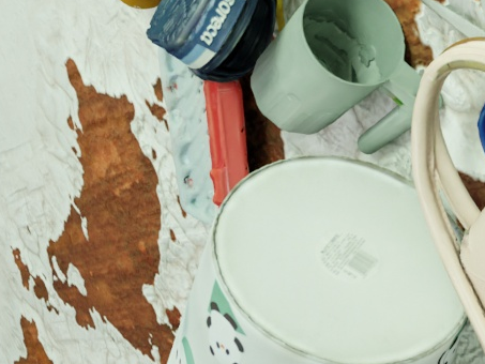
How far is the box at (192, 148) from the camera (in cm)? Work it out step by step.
Opposite edges: (179, 61), (202, 222)
Real size ≈ 15.7 cm
Size in the image = sqrt((202 - 179)^2 + (222 - 61)^2) = 163 px
Focal length ≈ 980 px
Distance from the camera = focal length * real size / size in the image = 980 * 15.7 / 163 = 94.4 cm
